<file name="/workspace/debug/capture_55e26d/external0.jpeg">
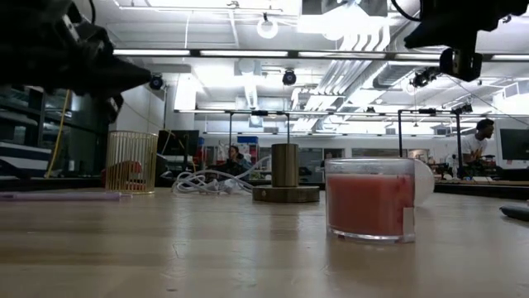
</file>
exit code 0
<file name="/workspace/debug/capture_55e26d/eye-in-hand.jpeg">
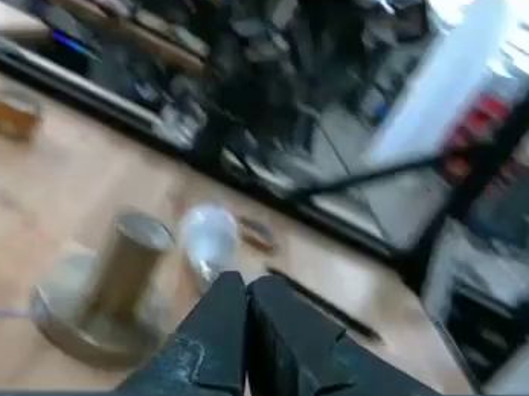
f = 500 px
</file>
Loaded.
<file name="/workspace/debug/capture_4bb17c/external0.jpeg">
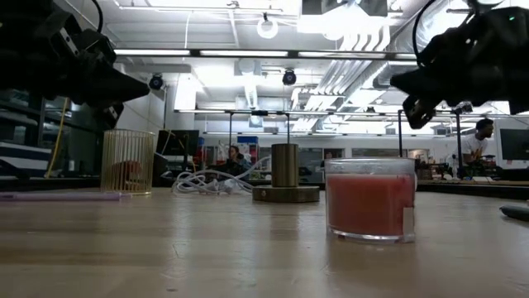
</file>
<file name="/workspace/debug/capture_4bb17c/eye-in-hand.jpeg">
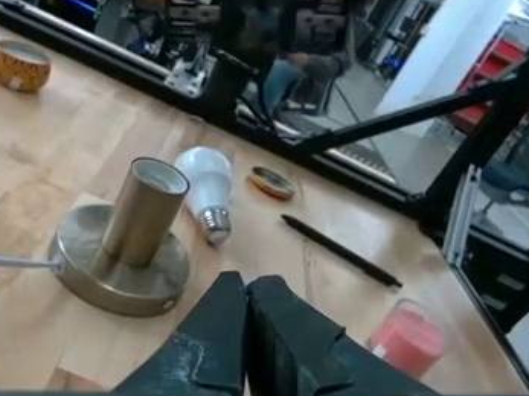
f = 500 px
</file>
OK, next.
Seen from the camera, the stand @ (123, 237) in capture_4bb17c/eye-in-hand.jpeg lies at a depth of 0.308 m.
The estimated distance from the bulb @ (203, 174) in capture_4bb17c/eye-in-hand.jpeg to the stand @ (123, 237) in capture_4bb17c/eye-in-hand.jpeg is 0.157 m.
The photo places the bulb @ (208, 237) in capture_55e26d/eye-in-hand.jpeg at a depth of 0.452 m.
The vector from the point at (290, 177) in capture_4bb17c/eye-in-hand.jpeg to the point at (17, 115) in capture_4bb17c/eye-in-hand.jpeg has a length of 0.356 m.
